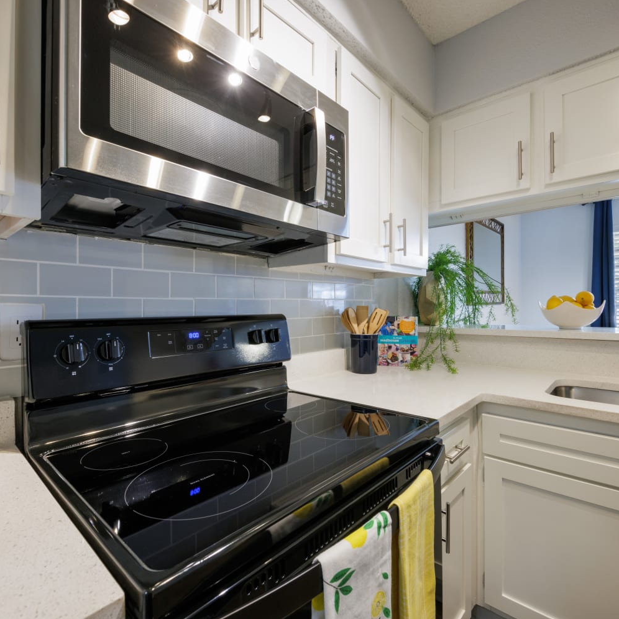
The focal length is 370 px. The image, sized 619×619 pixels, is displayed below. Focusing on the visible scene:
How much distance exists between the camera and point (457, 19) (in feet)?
5.95

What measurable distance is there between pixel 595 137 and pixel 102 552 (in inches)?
80.2

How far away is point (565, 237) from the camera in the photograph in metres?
3.95

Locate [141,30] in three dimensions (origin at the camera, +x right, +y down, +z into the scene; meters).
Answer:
(-0.31, -0.51, 0.68)

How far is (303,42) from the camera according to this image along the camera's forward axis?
1.15 meters

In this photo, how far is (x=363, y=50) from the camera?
1.40 meters

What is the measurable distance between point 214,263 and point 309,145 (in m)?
0.50

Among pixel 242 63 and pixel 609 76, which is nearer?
pixel 242 63

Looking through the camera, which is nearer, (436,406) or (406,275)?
(436,406)

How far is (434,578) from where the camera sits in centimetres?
85

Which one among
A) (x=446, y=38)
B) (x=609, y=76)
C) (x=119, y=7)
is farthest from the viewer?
(x=446, y=38)

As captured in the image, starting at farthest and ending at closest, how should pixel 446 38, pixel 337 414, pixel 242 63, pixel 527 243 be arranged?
pixel 527 243, pixel 446 38, pixel 337 414, pixel 242 63

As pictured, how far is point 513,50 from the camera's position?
1.72 m

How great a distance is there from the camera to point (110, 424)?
0.88 m

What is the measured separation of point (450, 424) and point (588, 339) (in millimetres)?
938

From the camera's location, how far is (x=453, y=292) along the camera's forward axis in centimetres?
194

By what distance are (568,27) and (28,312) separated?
224cm

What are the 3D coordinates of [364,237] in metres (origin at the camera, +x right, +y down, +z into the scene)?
(0.21, -0.28, 1.44)

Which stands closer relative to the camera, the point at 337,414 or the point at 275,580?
the point at 275,580

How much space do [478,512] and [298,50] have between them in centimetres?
166

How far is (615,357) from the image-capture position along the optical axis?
5.13ft

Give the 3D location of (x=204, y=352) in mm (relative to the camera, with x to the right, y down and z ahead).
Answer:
(-303, 125, 1071)

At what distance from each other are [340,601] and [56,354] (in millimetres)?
738
